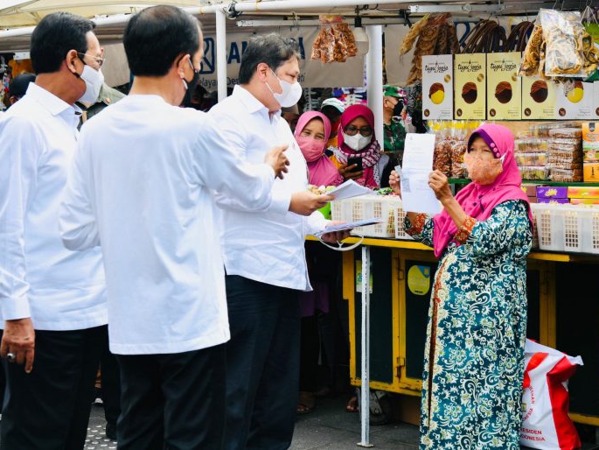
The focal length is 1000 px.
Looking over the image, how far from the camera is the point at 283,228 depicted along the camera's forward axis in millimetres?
4270

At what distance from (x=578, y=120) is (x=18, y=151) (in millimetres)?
3288

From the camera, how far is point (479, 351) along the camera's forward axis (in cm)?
460

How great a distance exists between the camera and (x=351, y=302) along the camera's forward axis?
19.0 feet

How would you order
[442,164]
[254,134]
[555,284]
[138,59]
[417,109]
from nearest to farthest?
[138,59] → [254,134] → [555,284] → [442,164] → [417,109]

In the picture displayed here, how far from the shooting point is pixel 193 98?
9056 millimetres

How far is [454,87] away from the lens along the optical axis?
597cm

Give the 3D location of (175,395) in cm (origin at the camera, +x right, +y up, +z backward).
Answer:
(-38, -52, -306)

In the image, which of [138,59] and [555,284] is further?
[555,284]

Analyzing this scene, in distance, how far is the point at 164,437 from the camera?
3112 mm

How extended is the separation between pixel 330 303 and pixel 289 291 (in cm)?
194

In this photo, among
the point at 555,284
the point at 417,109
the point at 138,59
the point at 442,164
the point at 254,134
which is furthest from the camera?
the point at 417,109

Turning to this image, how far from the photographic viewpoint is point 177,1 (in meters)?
7.81

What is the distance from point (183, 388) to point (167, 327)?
8.0 inches

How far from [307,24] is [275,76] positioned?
3.22 m

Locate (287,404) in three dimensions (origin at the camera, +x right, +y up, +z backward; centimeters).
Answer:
(-5, -80, -448)

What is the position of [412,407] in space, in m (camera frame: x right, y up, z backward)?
(0.66, -1.07, -5.88)

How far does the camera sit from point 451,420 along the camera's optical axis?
4694 mm

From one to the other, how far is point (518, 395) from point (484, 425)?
0.22 meters

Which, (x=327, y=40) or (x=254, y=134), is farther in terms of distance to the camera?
(x=327, y=40)

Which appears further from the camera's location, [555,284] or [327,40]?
[327,40]

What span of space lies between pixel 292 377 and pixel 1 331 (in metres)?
1.38

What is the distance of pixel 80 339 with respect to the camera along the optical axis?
3.57 metres
